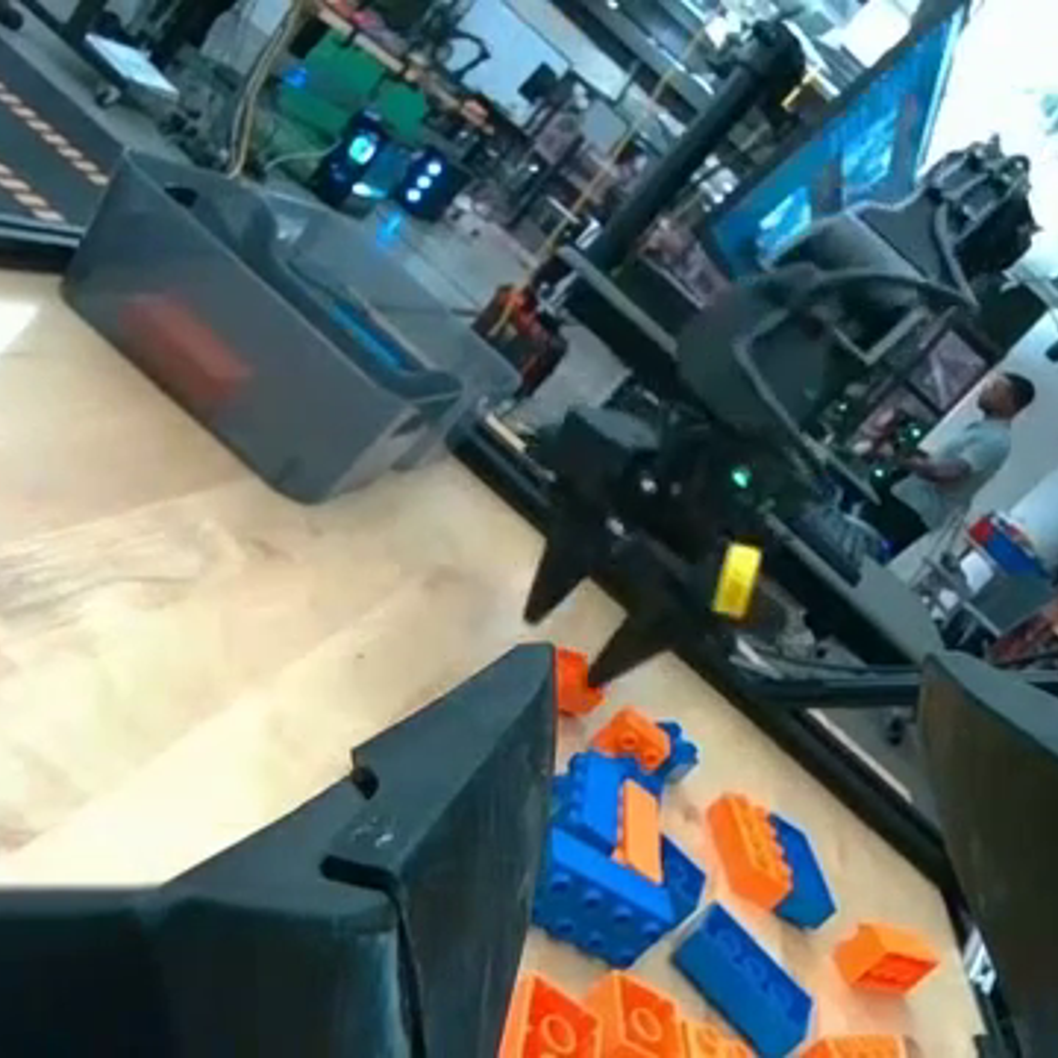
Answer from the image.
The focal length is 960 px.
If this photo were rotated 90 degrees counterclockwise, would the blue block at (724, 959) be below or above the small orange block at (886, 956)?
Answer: Below.
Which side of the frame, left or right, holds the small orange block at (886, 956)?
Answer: Right.
